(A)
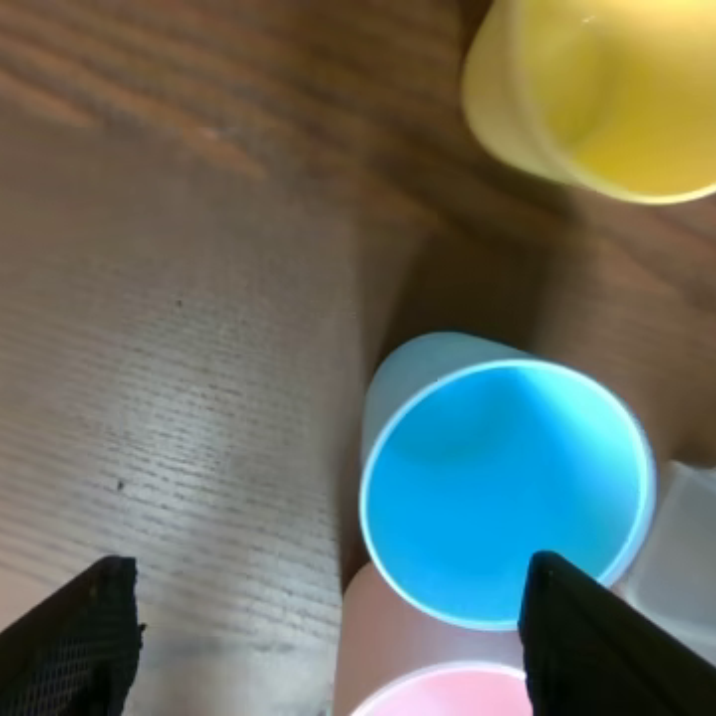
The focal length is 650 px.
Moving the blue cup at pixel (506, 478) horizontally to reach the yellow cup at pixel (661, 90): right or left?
right

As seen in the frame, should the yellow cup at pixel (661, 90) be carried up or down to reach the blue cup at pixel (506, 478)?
down

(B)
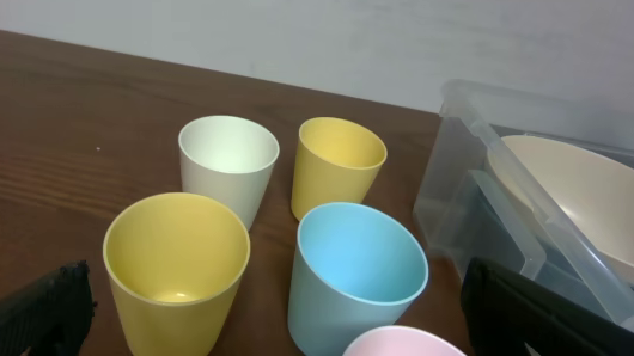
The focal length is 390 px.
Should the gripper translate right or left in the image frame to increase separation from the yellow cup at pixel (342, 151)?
left

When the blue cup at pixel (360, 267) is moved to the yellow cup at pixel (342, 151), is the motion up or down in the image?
up

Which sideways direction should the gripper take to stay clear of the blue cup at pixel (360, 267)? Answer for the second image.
left

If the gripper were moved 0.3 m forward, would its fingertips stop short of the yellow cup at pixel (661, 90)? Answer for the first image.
no

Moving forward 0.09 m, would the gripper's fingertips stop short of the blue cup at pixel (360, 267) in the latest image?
yes

